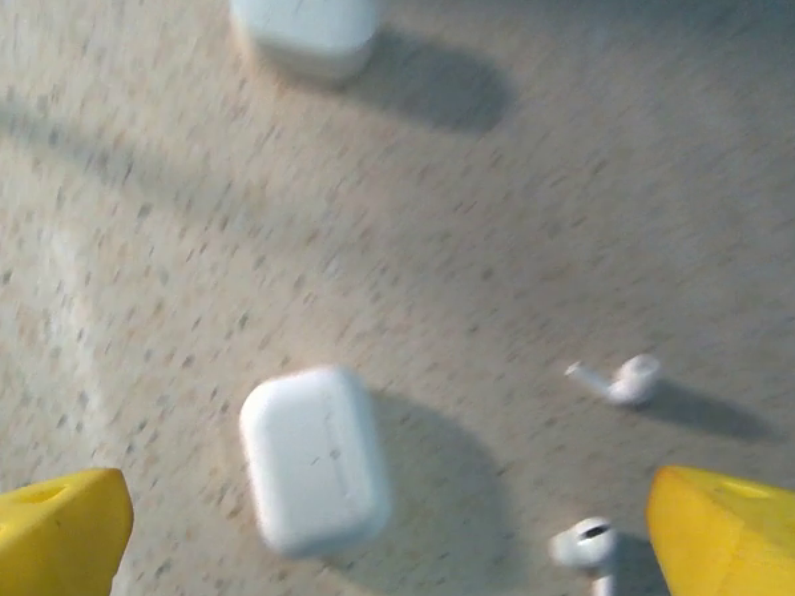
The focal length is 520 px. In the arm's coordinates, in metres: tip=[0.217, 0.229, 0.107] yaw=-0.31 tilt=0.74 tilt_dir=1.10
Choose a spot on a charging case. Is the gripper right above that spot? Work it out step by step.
Charging case: at (317, 468)
Going straight down, the gripper lands at: (351, 472)
Offset right in the image: about -0.011 m
Offset up in the image: about 0.002 m
Image right, in the arm's axes = (cos(yaw), sin(yaw)) = (cos(-0.31), sin(-0.31)) = (0.952, -0.305)
Image up, in the arm's axes = (-sin(yaw), cos(yaw)) = (0.305, 0.952)
Move = offset right * image right + offset up * image up = -0.011 * (0.952, -0.305) + 0.002 * (0.305, 0.952) = (-0.010, 0.005) m
Target = tip + move = (0.217, 0.229) + (-0.010, 0.005) = (0.207, 0.234) m
Length of the move = sqrt((-0.010)^2 + 0.005^2) = 0.011 m
Lined up (within 0.02 m)? 0.011 < 0.02, so yes
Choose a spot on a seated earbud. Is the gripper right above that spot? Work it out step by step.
Seated earbud: at (638, 375)
Going straight down, the gripper lands at: (351, 472)
Offset right in the image: about 0.104 m
Offset up in the image: about 0.032 m
Image right, in the arm's axes = (cos(yaw), sin(yaw)) = (cos(-0.31), sin(-0.31)) = (0.952, -0.305)
Image up, in the arm's axes = (-sin(yaw), cos(yaw)) = (0.305, 0.952)
Move = offset right * image right + offset up * image up = 0.104 * (0.952, -0.305) + 0.032 * (0.305, 0.952) = (0.109, -0.001) m
Target = tip + move = (0.217, 0.229) + (0.109, -0.001) = (0.326, 0.228) m
Length of the move = sqrt(0.109^2 + (-0.001)^2) = 0.109 m
Lined up (within 0.02 m)? 0.109 >= 0.02, so no
